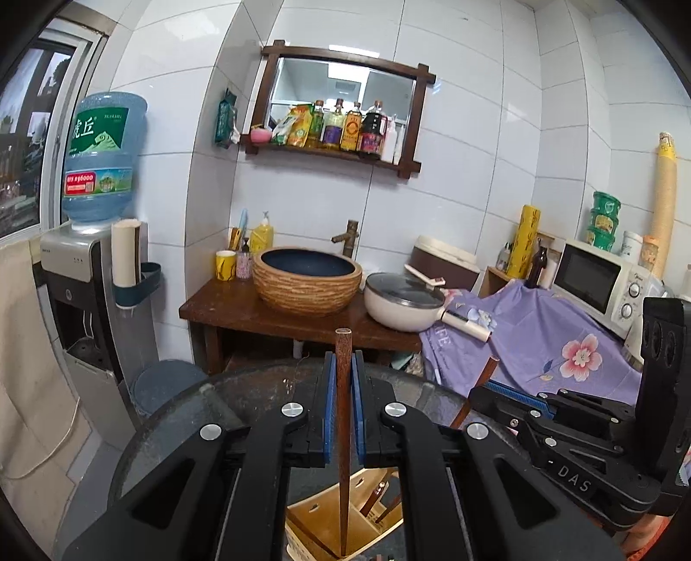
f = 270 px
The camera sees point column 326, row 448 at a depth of 2.7 in.
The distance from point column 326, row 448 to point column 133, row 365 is 38.1 in.
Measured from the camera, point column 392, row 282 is 35.9 in away.
